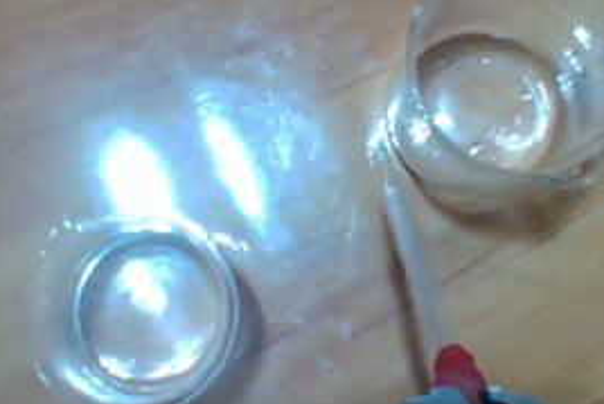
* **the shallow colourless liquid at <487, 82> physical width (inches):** 2
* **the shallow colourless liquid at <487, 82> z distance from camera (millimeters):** 432
